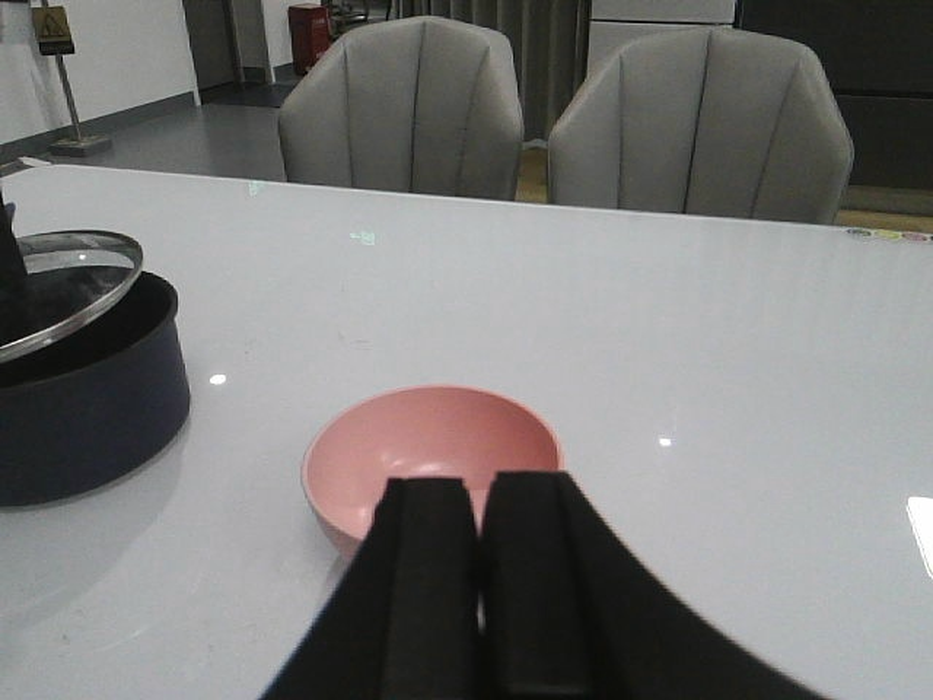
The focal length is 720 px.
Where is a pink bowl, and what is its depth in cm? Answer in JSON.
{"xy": [468, 433], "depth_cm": 42.6}
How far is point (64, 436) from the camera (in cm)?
40.7
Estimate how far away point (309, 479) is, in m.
0.358
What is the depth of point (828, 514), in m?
0.419
